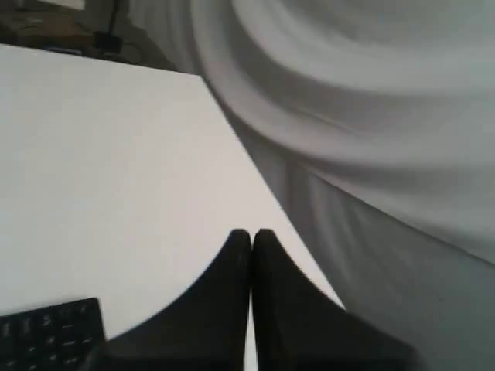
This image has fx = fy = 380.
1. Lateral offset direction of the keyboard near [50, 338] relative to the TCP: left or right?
left
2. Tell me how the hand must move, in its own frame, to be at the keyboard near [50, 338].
left 21.2 cm; down 24.4 cm; forward 22.9 cm
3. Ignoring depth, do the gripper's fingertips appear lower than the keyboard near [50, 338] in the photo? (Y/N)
N
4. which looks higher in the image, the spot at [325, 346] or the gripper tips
the gripper tips
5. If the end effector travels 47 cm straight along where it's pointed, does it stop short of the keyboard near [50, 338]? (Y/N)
N
